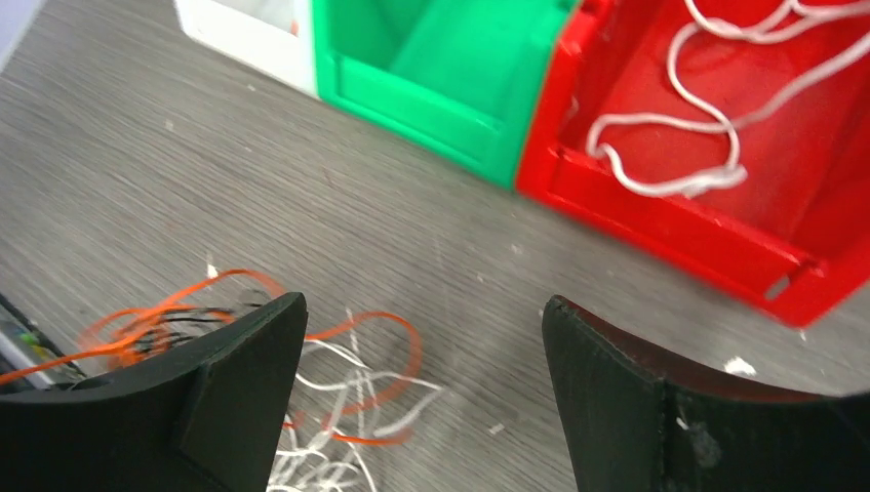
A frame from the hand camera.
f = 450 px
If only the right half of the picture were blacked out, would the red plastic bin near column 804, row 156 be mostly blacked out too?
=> yes
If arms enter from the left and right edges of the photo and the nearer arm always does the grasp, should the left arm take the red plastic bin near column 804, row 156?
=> no
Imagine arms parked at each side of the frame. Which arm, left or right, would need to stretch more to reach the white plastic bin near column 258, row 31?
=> right
